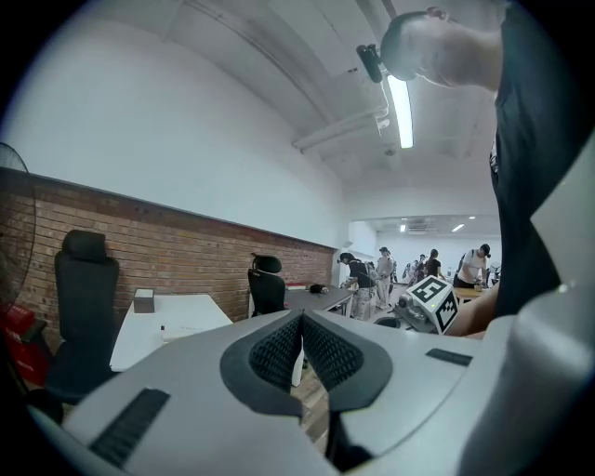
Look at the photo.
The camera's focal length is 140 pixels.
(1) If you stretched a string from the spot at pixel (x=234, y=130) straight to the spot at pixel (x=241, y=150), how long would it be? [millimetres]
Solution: 232 millimetres
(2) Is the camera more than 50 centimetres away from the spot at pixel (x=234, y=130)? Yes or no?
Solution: yes
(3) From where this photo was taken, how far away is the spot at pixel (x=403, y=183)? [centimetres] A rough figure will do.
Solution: 253 centimetres
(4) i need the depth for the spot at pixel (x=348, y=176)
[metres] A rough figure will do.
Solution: 3.16 metres
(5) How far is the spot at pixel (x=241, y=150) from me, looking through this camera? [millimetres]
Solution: 1255 millimetres
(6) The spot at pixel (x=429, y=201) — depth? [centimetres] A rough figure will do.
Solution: 218 centimetres
